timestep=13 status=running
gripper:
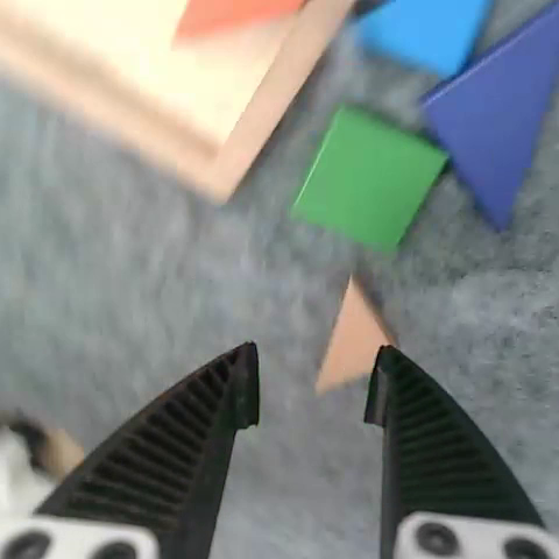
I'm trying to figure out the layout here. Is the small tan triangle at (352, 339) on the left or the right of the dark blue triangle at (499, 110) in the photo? left
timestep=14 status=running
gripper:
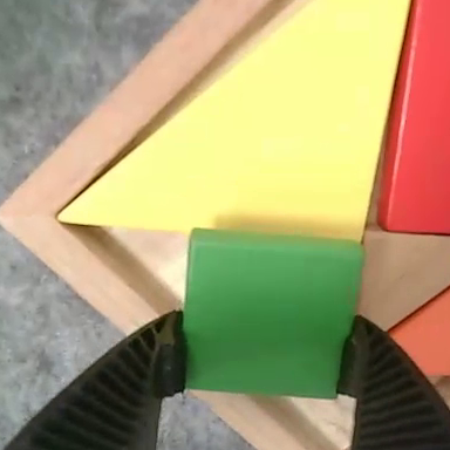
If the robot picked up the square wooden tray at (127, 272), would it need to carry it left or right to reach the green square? right
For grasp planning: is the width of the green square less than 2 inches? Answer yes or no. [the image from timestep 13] Yes.
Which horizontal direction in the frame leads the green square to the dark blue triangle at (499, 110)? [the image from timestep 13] right
